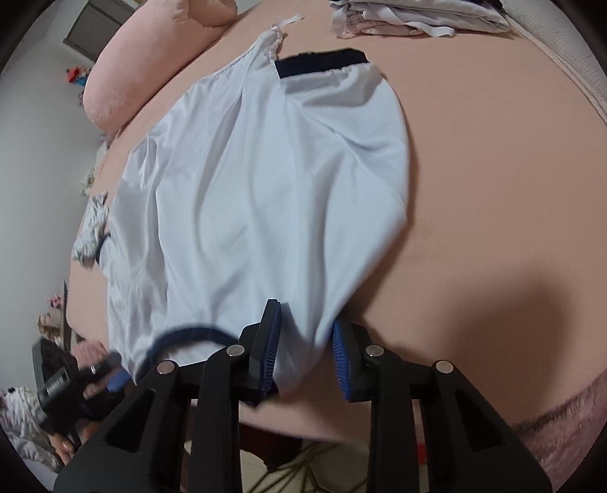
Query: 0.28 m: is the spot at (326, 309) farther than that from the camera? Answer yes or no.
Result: No
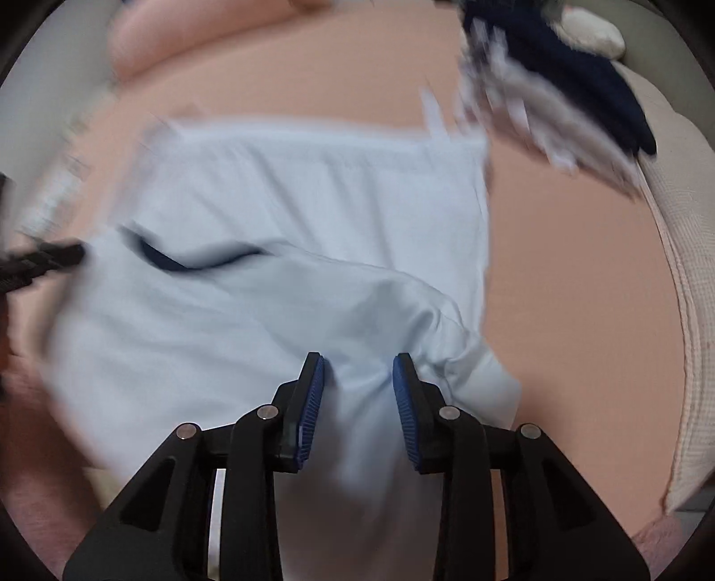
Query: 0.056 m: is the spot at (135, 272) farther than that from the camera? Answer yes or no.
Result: Yes
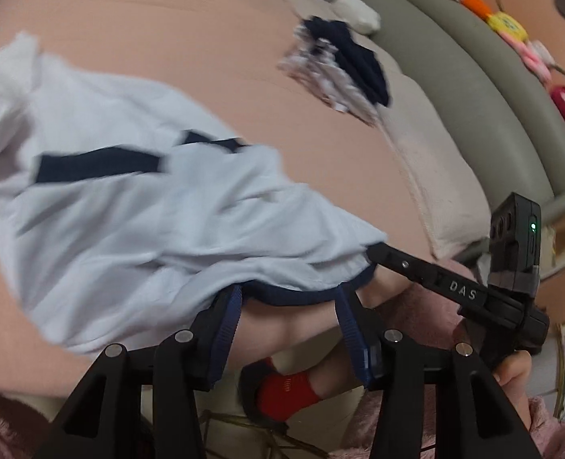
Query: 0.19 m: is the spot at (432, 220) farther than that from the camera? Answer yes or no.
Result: Yes
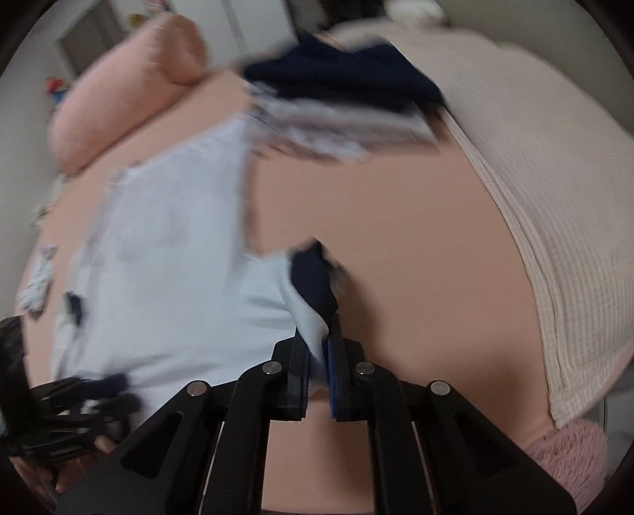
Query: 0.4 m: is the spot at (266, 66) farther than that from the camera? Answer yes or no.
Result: No
